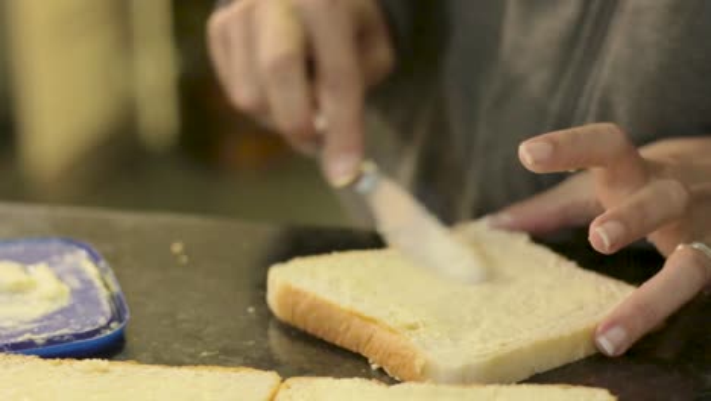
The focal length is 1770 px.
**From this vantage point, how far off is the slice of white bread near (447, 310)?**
approximately 71 cm

